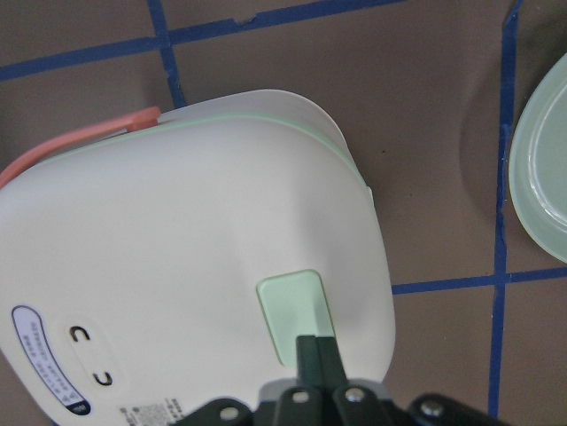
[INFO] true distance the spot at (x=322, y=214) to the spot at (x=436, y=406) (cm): 7.5
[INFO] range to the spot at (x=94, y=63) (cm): 31.2
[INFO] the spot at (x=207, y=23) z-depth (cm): 29.7
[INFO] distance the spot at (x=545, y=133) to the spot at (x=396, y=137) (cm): 10.4
